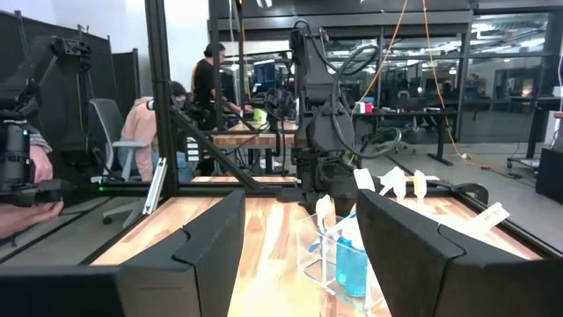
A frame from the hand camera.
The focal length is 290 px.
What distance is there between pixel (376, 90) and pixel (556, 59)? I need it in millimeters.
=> Roughly 2387 mm in a straight line.
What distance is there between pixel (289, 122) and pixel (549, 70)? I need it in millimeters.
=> Roughly 4141 mm in a straight line.
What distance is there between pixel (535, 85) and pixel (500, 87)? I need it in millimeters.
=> Roughly 441 mm in a straight line.
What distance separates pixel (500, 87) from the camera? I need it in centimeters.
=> Looks like 404.9 cm.
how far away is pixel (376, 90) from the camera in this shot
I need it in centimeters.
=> Somewhere near 396.3 cm.
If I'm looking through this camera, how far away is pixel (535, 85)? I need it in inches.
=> The camera is 157.1 in from pixel (535, 85).
